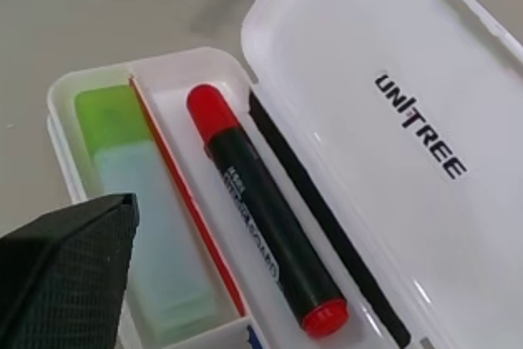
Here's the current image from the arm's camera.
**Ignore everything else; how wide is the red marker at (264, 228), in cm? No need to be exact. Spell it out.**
two centimetres

